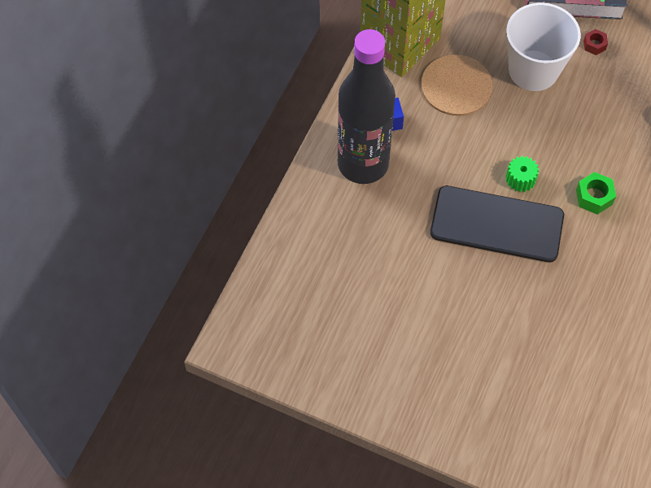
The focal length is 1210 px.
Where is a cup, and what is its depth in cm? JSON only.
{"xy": [540, 41], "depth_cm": 145.4}
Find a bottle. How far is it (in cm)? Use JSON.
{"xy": [365, 113], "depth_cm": 125.9}
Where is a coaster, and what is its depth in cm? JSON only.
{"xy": [456, 84], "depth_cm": 144.4}
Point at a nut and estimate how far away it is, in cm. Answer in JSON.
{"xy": [598, 37], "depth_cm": 147.2}
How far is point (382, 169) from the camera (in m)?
1.376
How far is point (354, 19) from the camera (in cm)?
261.0
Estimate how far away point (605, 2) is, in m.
1.472
